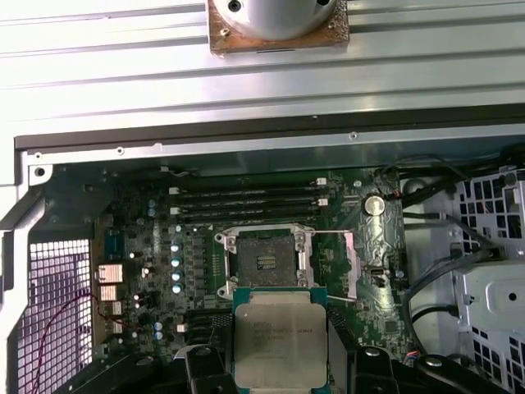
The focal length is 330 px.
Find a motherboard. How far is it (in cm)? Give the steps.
Position in the image: (184, 238)
Edge pixels: (95, 264), (405, 263)
Size in the image = sqrt((405 - 95)**2 + (264 - 263)**2) = 310 px
Physical size ~ 30.6 cm
Depth = focal length * physical size / size in the image = 330 * 30.6 / 310 = 32.6 cm
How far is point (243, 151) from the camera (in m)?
0.19
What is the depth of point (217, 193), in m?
0.34
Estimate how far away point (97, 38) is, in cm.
37.1
